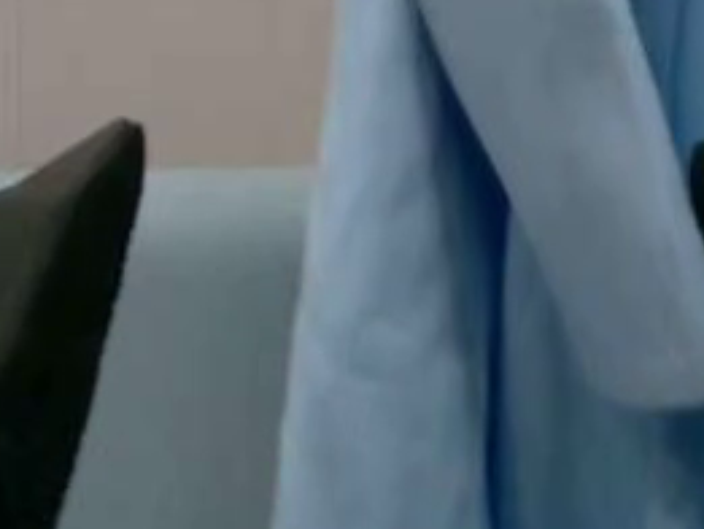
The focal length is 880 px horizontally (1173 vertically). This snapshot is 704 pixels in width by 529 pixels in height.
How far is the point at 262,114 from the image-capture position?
77.1 cm

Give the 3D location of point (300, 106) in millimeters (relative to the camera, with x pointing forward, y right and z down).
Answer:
(782, -46, -107)

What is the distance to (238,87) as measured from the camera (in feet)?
2.496

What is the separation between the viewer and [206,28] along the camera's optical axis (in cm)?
74.6

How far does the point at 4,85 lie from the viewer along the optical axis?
691 millimetres

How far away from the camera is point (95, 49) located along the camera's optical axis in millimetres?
715

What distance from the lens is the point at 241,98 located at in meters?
0.763

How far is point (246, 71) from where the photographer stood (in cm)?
76.1

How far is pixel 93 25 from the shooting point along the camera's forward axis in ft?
2.337

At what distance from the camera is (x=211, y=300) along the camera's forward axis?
0.500m

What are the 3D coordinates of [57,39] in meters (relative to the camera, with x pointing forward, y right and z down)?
(0.704, -0.241, -0.138)
